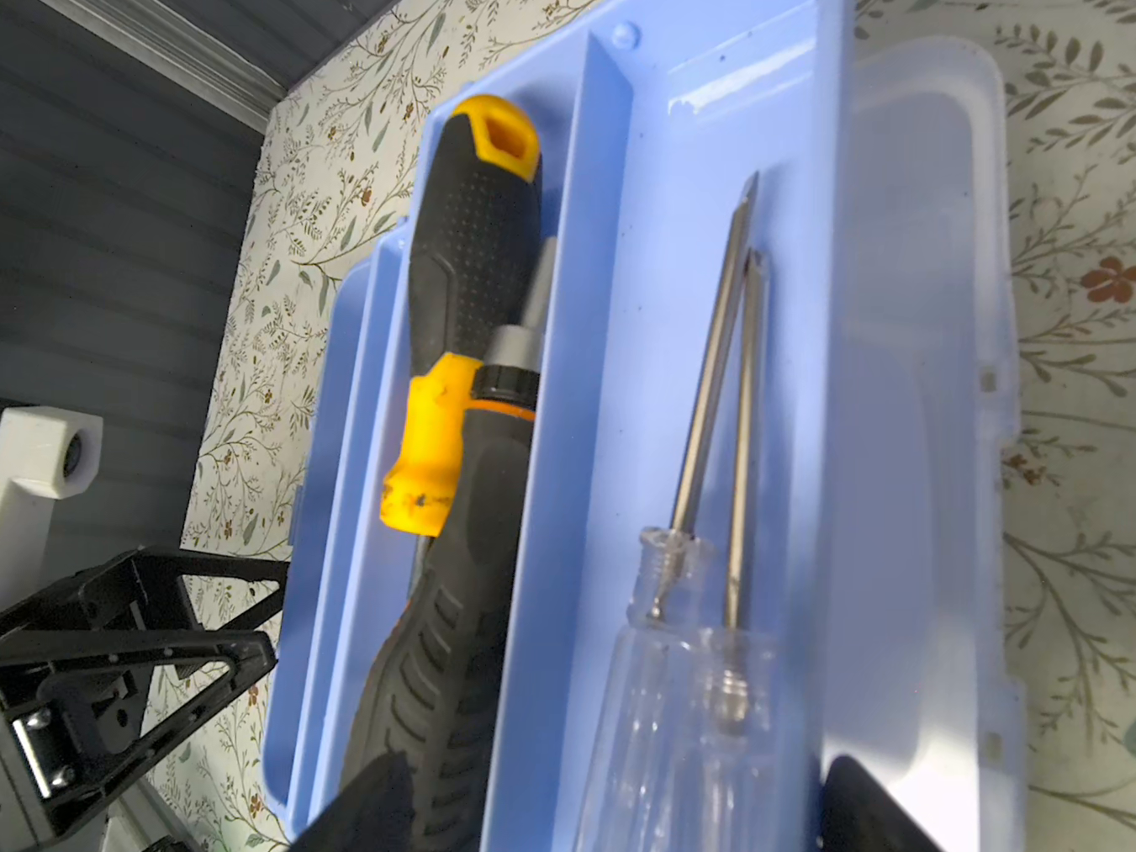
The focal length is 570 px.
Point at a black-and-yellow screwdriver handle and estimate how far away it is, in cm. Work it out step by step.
Pixel: (478, 223)
Endpoints: (419, 534), (502, 99)
Span in the image = √((502 − 419)² + (534 − 99)²) = 443 px
Physical span ≈ 11.4 cm
Distance from the camera = focal length × physical span / span in the image = 570 × 11.4 / 443 = 14.7 cm
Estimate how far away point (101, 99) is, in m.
0.602
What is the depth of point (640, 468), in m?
0.140
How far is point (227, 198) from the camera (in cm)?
69.5
